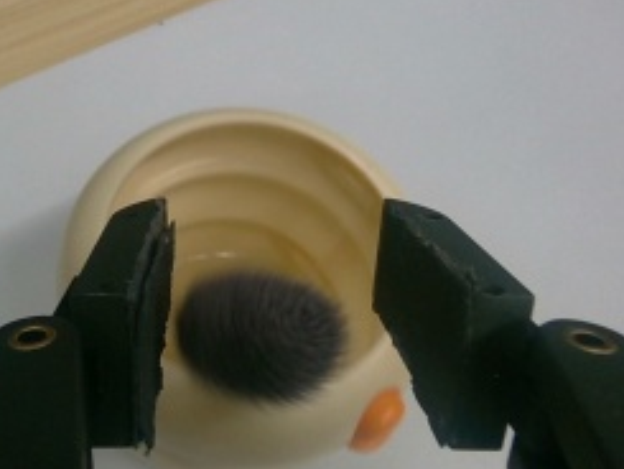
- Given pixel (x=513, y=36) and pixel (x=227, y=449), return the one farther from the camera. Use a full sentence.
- For pixel (x=513, y=36) versus pixel (x=227, y=449), the deeper object is pixel (x=513, y=36).
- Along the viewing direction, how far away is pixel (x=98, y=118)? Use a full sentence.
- The camera is separated from pixel (x=98, y=118) by 0.267 meters.
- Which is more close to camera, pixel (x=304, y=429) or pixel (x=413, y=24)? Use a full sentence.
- Of the two, pixel (x=304, y=429) and pixel (x=413, y=24), the one nearest the camera is pixel (x=304, y=429).
